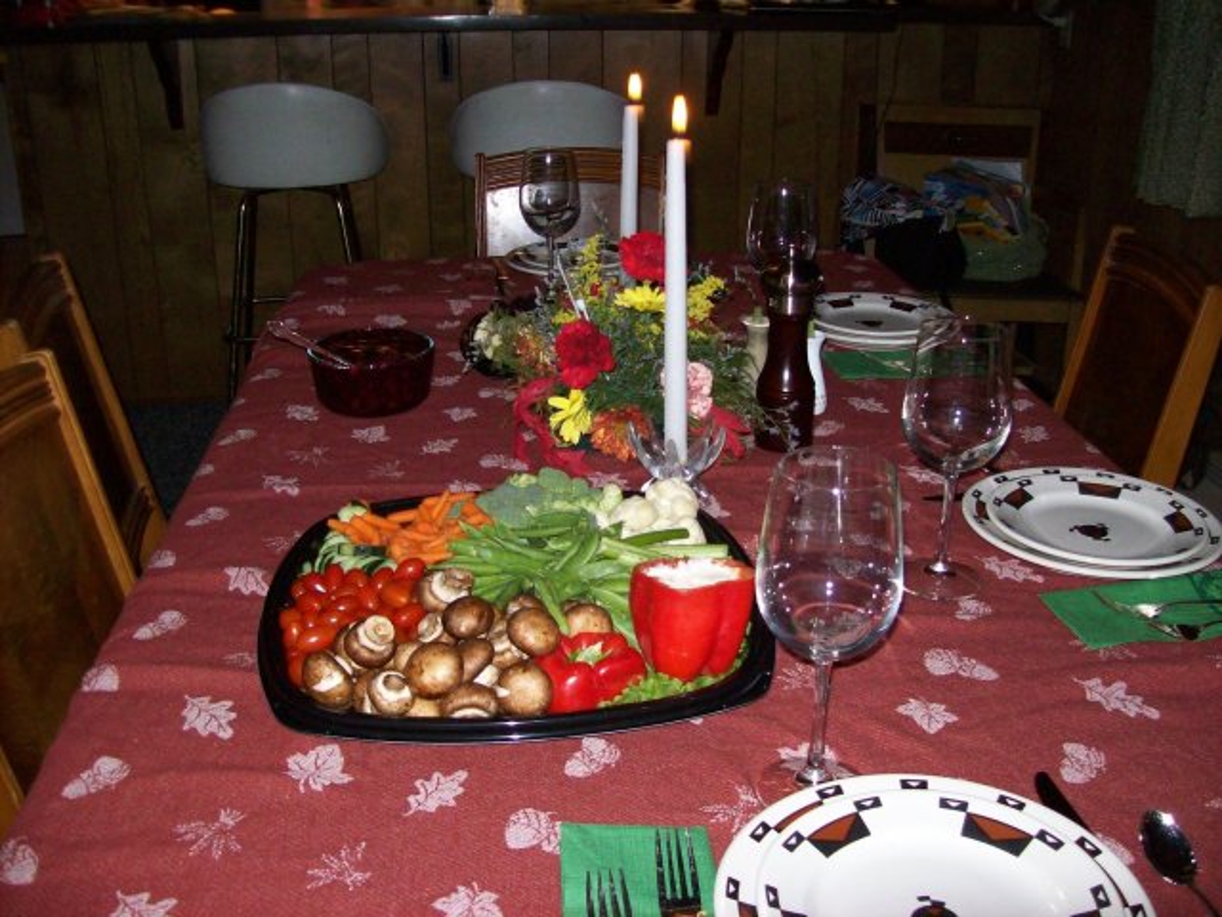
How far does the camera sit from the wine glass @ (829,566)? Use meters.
Roughly 1.47 m
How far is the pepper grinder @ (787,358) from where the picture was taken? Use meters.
Roughly 1.95 m
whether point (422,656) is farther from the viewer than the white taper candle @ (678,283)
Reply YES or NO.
NO
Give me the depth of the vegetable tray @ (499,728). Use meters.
Roughly 1.50 m
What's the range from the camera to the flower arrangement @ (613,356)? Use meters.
Roughly 1.95 m
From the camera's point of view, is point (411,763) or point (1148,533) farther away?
Point (1148,533)
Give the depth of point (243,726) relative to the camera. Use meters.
Roughly 1.55 m
